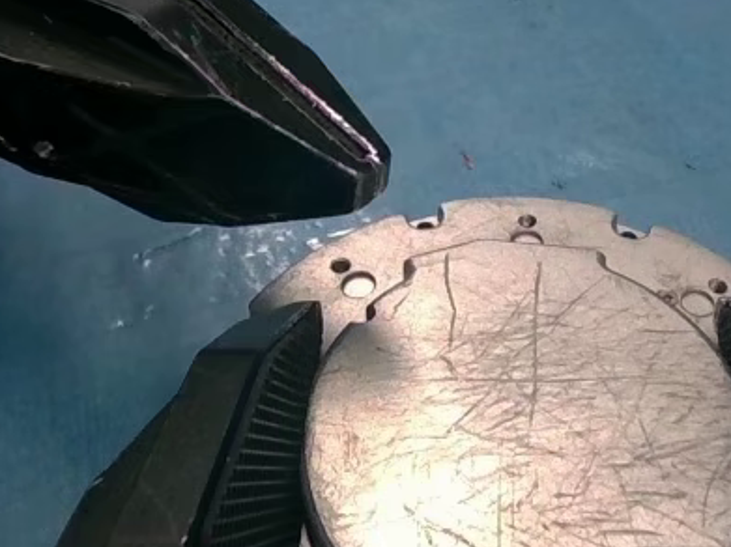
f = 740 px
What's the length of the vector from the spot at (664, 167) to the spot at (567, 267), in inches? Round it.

4 inches

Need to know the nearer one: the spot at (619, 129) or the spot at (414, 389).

The spot at (414, 389)

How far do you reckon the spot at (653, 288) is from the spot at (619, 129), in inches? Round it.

4 inches

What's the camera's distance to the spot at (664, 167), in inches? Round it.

7 inches

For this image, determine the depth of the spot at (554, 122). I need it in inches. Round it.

8 inches

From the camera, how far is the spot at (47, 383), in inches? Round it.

6 inches

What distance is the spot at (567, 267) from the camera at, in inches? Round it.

4 inches

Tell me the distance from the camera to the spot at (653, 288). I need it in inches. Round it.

4 inches

